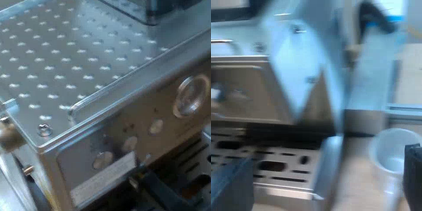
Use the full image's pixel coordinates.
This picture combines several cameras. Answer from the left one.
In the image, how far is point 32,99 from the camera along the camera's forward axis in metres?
0.29

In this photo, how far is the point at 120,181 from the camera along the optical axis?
33.8cm

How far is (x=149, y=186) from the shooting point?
367 millimetres

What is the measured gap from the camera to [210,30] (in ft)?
1.08

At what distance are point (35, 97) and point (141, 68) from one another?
90 mm

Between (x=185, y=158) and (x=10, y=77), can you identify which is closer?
(x=10, y=77)

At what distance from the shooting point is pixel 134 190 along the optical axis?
53.0 centimetres

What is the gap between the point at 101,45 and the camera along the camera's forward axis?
0.33 meters

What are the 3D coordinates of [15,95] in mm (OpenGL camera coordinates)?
(-74, 8, -294)

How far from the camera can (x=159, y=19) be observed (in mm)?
348

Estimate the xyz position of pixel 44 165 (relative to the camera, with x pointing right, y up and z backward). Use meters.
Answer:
(-0.045, -0.045, -0.264)

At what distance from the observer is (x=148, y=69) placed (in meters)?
0.30

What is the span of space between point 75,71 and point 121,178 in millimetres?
110

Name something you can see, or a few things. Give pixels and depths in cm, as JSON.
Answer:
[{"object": "espresso machine", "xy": [87, 85], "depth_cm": 29.3}, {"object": "drip tray", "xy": [210, 158], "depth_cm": 56.7}]

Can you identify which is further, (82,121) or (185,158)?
(185,158)

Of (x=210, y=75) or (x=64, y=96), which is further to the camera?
(x=210, y=75)

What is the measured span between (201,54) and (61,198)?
17.0cm

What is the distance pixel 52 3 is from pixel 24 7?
0.104 ft
